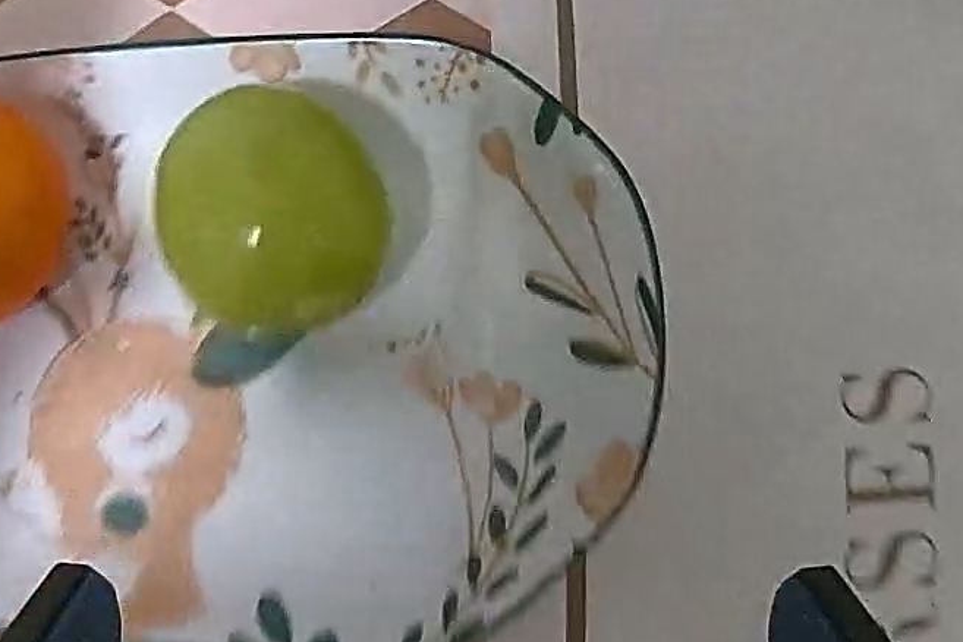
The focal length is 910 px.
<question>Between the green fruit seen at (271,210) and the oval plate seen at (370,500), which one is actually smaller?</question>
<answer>The green fruit</answer>
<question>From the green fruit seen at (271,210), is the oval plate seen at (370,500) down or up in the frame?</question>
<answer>Down</answer>
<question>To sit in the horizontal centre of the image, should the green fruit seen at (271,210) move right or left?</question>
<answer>Right</answer>
